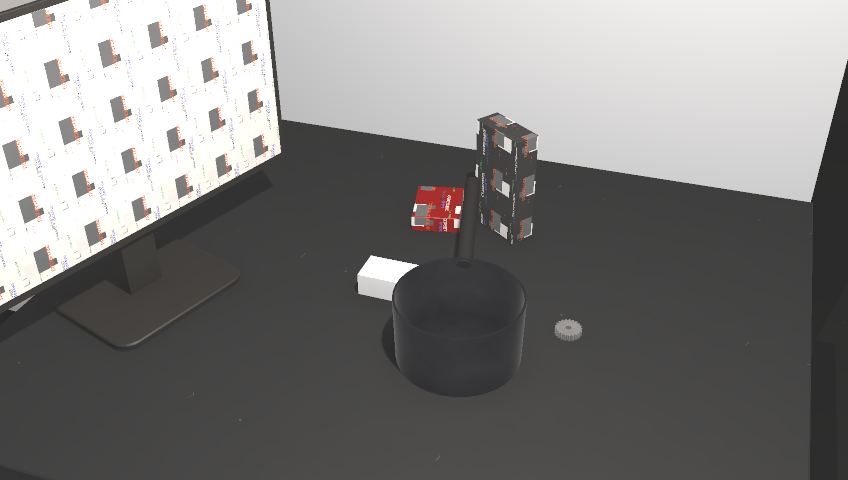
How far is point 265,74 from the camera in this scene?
1389 millimetres

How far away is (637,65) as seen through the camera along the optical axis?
5.438ft

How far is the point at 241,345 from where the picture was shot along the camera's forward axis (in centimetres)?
125.8

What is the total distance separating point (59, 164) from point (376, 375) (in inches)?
18.57

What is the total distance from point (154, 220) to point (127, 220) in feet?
0.152

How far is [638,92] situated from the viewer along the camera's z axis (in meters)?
1.684

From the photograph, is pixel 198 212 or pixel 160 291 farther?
pixel 198 212

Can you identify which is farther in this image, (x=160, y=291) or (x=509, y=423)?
(x=160, y=291)

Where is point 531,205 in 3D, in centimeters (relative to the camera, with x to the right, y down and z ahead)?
(16.4, -5.3, 143.5)

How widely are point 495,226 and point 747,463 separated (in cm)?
54.6

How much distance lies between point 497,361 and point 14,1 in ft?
5.700

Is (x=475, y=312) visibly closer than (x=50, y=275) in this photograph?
No

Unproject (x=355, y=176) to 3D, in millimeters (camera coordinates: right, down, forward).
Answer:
(-119, -110, 1631)

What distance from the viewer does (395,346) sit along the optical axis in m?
1.218

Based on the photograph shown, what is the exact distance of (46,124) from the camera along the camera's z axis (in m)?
1.122

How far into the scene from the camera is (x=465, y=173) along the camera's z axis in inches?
64.41

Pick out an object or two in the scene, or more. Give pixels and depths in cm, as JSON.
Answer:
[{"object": "pot", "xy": [459, 312], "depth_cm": 130.3}, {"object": "gear", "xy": [568, 330], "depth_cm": 126.5}]

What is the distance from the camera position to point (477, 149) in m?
1.442
